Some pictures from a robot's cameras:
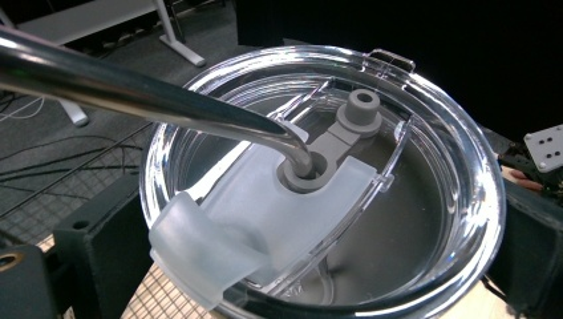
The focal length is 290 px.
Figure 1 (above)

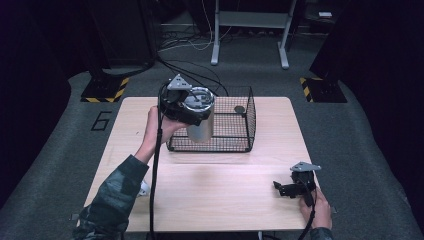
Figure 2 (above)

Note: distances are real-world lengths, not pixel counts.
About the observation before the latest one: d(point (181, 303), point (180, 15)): 245.7 centimeters
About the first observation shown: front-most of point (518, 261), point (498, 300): point (518, 261)
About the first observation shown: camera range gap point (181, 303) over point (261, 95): 23.0 centimeters
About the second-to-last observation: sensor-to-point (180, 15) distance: 229.0 centimeters
